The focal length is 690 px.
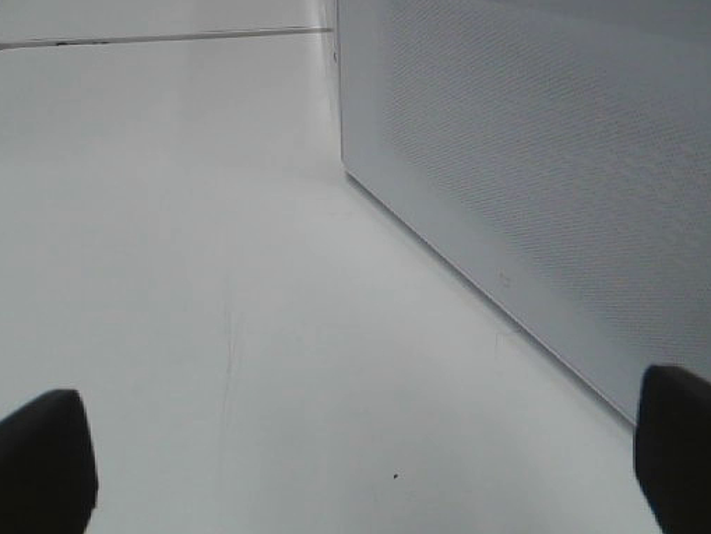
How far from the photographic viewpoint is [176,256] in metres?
0.490

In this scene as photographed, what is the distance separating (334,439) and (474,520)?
88mm

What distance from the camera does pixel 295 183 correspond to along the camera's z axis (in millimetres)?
536

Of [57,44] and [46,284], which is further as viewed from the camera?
[57,44]

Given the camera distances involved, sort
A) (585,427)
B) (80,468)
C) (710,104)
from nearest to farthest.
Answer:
1. (80,468)
2. (710,104)
3. (585,427)

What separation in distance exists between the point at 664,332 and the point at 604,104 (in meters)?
0.117

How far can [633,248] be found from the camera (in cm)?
32.7

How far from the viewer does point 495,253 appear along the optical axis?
423 mm

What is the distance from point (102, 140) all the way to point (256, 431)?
305 mm

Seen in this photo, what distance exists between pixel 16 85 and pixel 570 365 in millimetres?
530

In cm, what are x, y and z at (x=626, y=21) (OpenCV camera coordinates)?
(10.7, -9.7, 27.2)

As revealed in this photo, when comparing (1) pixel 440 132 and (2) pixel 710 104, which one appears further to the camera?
(1) pixel 440 132

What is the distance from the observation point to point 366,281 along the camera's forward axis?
1.543ft

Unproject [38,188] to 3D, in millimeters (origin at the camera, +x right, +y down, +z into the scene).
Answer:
(-244, -61, 539)

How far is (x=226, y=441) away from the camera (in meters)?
0.397

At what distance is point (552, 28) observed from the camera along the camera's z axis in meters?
0.304

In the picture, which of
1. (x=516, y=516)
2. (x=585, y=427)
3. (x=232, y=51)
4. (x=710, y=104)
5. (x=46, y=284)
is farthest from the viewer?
(x=232, y=51)

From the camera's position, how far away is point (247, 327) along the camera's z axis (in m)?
0.448

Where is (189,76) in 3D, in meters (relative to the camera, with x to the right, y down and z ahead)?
(-0.151, -0.174, 0.632)

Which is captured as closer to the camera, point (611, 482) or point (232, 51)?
point (611, 482)

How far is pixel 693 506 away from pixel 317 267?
385 millimetres

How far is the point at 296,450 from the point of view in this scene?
39.2cm

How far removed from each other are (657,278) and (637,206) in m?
0.038
